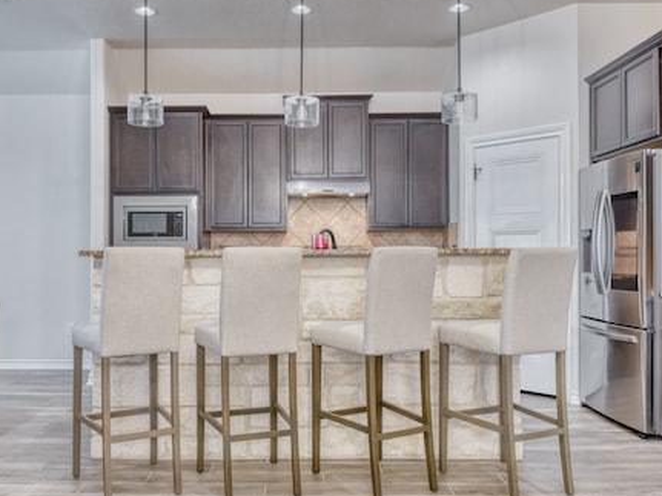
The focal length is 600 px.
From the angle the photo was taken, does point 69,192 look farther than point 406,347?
Yes

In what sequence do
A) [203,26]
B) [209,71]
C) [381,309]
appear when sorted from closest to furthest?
[381,309], [203,26], [209,71]

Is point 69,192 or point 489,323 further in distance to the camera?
point 69,192

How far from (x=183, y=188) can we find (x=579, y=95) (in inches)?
126

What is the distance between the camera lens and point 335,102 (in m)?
5.50

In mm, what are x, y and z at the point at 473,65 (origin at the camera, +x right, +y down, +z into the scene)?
(1143, -1467, 4859)

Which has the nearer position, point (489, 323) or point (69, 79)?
point (489, 323)

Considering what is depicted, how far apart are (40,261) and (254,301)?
3807 mm

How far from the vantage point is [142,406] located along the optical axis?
2.92 metres

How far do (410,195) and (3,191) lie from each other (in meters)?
3.78

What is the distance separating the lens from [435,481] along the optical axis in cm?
259

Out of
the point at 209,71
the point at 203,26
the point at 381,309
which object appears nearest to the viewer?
the point at 381,309

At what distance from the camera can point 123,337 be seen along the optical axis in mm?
2435

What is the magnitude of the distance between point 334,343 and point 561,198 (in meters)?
2.51

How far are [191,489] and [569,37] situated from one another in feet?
12.7

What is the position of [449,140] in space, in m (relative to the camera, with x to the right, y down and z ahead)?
(1.08, -0.98, 5.51)

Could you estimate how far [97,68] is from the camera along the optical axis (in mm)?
4817

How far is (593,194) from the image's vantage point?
3.91 metres

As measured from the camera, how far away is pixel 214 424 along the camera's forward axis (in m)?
2.57

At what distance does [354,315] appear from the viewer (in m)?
3.01

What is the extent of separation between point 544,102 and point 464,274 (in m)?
2.07

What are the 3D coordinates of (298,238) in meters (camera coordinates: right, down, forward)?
(-0.31, -0.09, 5.74)

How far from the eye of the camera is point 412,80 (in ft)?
18.5
